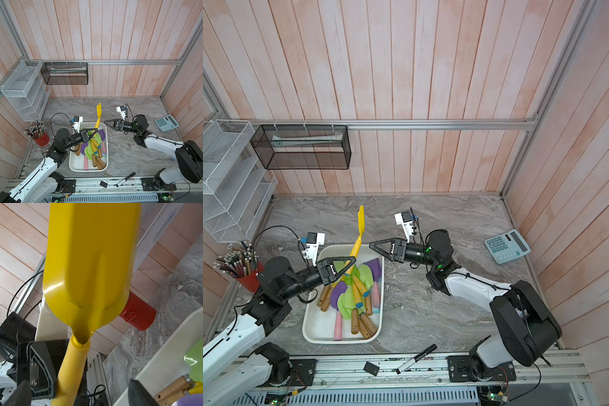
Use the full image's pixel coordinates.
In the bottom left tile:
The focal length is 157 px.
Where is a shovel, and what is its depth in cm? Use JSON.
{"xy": [91, 246], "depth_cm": 9.4}
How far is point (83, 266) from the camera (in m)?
0.09
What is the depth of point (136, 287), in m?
0.67
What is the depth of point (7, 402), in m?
0.07
